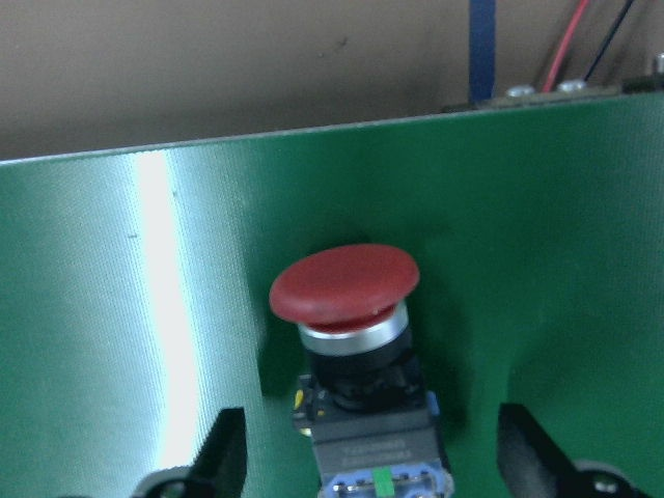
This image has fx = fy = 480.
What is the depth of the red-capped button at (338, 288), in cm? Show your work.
Physical size ~ 4.1 cm
Opposite edges: (270, 299), (418, 276)
Apparent size = sqrt((418 - 270)**2 + (299 - 276)**2) = 150 px
Depth = focal length * physical size / apparent size = 480 * 4.1 / 150 = 13.1 cm
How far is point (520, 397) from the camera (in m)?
0.15
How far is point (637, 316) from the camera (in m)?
0.14
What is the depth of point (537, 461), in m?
0.12
